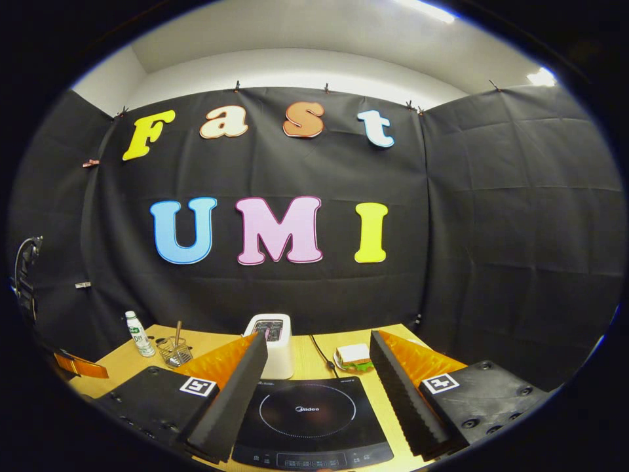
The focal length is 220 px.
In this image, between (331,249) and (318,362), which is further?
(331,249)

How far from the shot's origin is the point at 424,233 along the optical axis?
1.04 meters

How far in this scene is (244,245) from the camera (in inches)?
35.03

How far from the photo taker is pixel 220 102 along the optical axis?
2.839 ft

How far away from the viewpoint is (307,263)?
930 mm

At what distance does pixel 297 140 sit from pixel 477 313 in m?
1.27

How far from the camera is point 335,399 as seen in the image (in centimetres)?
34.4

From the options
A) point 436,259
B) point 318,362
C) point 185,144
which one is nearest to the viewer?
point 318,362

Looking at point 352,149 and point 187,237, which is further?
point 352,149

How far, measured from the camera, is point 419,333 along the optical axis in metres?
0.99

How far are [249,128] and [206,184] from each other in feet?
1.27

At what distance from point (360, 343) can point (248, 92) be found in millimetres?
1512

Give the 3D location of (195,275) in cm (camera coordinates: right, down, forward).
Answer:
(-54.8, 20.3, 84.7)

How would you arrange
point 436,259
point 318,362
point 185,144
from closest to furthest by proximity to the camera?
point 318,362 < point 185,144 < point 436,259

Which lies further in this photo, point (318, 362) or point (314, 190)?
point (314, 190)

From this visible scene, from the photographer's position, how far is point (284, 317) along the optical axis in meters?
0.65

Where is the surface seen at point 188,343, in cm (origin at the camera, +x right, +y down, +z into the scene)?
(-52.6, 49.8, 65.0)

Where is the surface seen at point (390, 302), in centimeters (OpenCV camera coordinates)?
(39.2, 38.9, 99.8)

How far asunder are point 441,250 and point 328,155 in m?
0.79

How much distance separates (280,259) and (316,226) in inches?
9.17

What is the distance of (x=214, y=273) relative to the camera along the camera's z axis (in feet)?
2.84

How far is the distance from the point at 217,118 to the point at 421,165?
1.17m

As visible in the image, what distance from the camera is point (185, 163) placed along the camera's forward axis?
2.703 feet
